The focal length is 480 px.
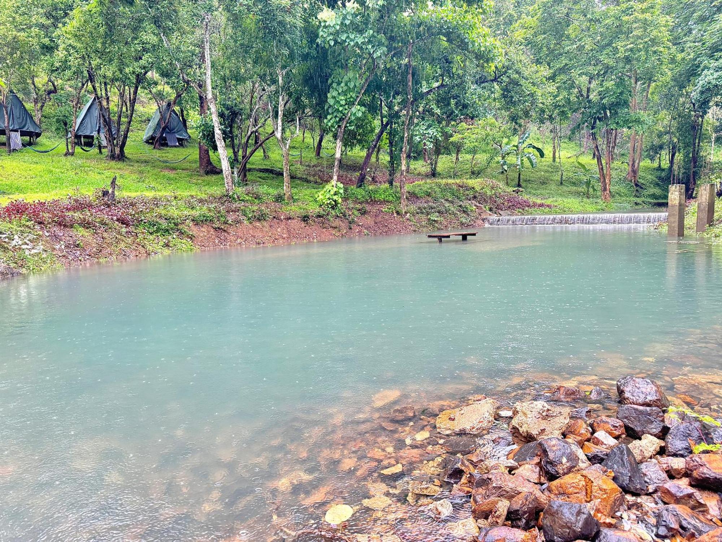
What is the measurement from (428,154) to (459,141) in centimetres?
686

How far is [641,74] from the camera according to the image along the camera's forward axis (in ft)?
95.6

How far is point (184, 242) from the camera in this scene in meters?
17.7

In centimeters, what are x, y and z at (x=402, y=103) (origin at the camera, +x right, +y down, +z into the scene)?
(211, -857, 2466)

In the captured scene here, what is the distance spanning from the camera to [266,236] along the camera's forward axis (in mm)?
19844

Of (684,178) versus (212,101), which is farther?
(684,178)

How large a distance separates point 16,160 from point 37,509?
27502 mm

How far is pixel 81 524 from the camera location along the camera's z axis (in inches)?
114

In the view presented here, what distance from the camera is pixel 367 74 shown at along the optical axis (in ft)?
74.4

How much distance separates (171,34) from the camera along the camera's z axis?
68.8 ft

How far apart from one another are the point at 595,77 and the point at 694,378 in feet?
98.1

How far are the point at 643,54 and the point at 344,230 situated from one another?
19.5 meters

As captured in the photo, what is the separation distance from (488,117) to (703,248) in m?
14.8

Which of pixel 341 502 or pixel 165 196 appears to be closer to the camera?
pixel 341 502

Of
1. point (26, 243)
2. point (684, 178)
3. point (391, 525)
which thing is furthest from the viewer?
point (684, 178)

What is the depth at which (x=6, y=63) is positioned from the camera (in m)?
24.0

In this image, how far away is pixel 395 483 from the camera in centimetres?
317

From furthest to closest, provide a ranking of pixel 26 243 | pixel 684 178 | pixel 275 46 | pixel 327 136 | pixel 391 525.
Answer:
pixel 327 136
pixel 684 178
pixel 275 46
pixel 26 243
pixel 391 525

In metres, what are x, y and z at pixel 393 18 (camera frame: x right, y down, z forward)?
(1.36, -10.62, 20.31)

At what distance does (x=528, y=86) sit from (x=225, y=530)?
24827 millimetres

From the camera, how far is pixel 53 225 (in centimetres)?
1491

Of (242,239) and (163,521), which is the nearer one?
(163,521)

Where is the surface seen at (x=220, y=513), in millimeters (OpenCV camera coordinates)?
(-858, 1479, 2943)
